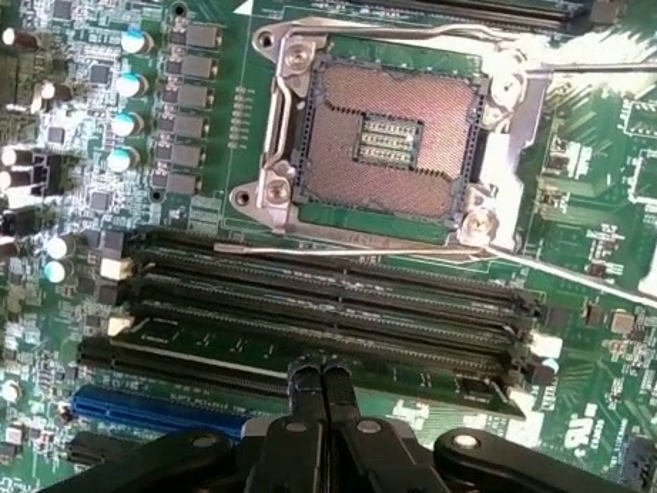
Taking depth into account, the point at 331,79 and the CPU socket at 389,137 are 2.8 cm apart.
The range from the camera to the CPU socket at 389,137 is 19.5 cm.
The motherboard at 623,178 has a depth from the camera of 19.7 cm.
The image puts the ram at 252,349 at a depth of 19.2 cm.
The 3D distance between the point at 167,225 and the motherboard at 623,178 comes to 16.0 cm.
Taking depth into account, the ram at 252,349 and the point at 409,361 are 5.7 cm apart.
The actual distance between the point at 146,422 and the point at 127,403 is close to 1.0 cm.
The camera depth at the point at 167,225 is 20.4 cm.
